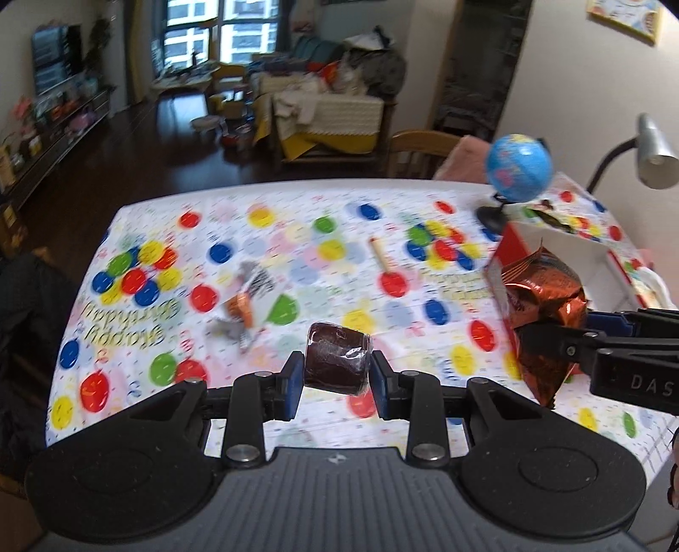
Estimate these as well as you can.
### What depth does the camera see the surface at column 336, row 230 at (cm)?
52.7 centimetres or so.

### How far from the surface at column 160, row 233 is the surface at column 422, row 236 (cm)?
Somewhere around 45.2 centimetres.

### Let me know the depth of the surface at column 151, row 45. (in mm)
Its depth is about 2913 millimetres.

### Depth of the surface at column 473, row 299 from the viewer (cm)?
Maybe 45.3 centimetres.

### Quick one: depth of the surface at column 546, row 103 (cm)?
About 87.4 centimetres from the camera.

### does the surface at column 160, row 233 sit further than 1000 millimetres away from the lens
no

